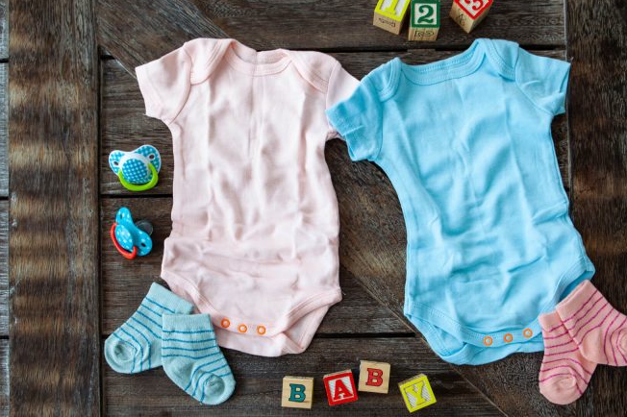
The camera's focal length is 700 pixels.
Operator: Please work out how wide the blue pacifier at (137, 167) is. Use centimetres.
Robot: about 4.8 cm
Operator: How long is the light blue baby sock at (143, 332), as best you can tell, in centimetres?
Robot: about 9.1 cm
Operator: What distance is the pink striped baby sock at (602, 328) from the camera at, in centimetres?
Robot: about 66.8 cm
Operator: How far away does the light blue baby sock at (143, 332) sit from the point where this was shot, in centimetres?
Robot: about 67.2 cm
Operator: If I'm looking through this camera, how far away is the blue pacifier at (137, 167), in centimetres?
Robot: about 66.2 cm
